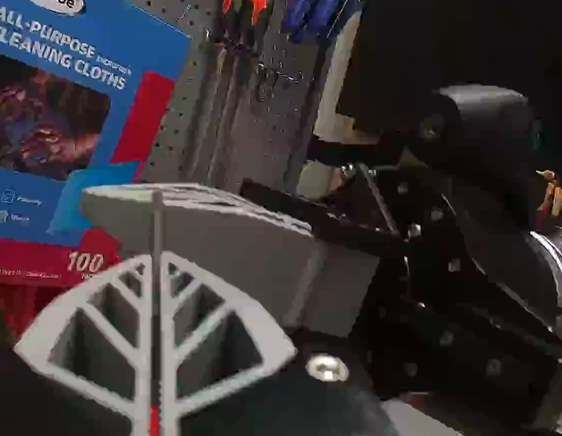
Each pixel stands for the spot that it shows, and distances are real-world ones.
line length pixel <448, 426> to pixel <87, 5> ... 74.4cm
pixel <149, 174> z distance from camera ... 66.6cm
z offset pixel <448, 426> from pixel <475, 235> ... 60.0cm
